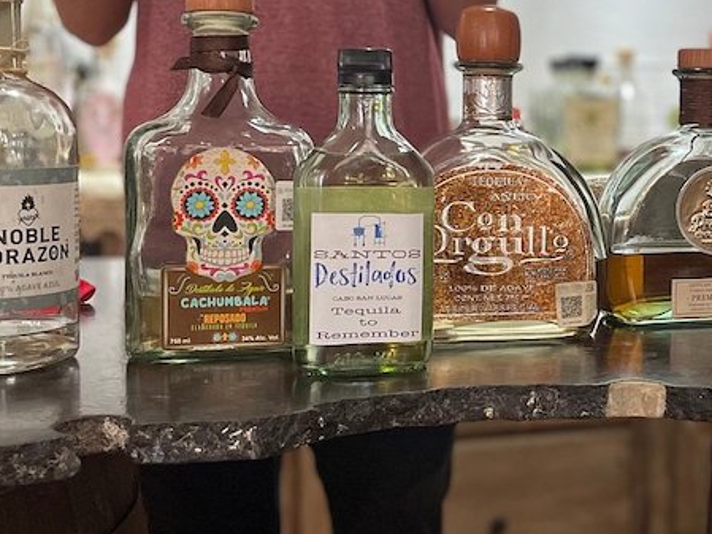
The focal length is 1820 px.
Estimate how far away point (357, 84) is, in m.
1.141
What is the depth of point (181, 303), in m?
1.139
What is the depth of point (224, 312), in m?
1.149
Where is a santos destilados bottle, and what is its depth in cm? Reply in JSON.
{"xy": [363, 236], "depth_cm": 110.7}
